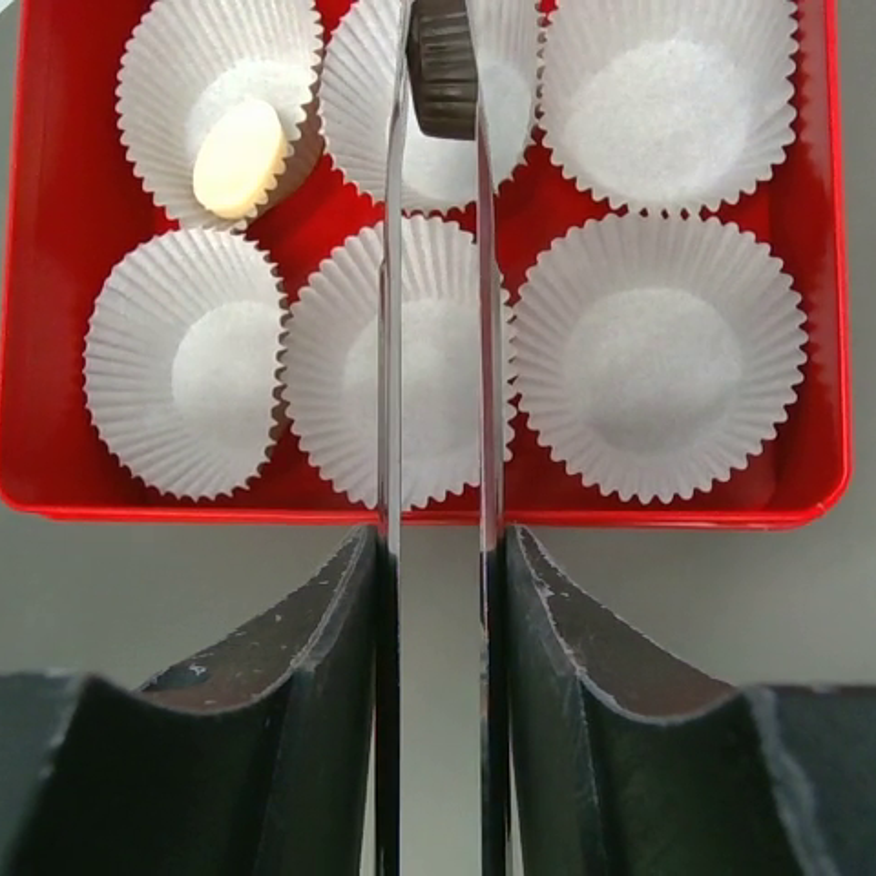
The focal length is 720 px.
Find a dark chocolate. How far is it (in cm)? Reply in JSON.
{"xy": [440, 77], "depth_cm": 15.2}
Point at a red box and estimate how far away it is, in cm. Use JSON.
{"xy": [33, 391], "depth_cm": 18.6}
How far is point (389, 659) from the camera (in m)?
0.127
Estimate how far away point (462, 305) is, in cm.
21.6
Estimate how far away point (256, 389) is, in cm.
22.6
